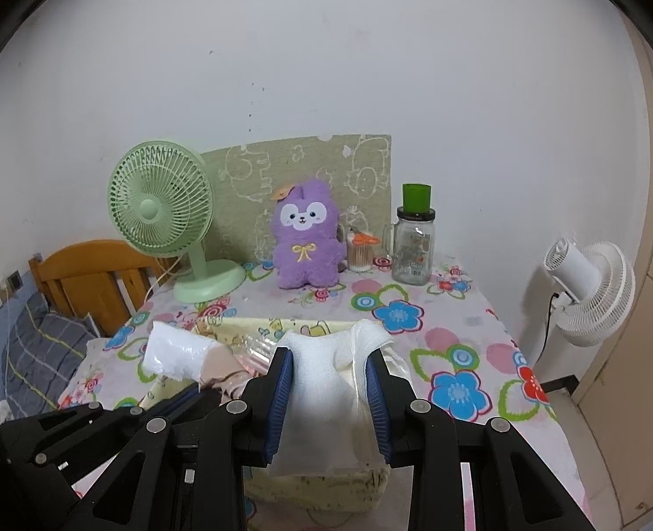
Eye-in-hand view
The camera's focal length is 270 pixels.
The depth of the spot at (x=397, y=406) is 7.4cm.
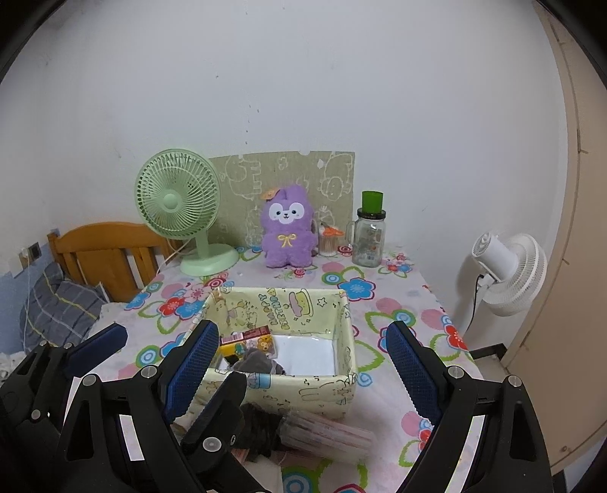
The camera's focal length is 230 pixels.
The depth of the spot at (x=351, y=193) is 64.4cm.
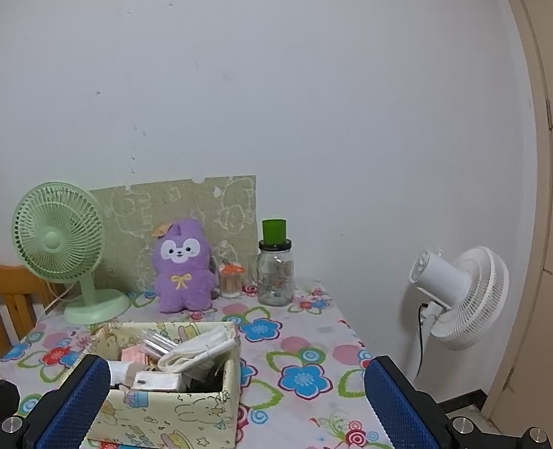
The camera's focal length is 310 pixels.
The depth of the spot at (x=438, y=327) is 72.5cm.
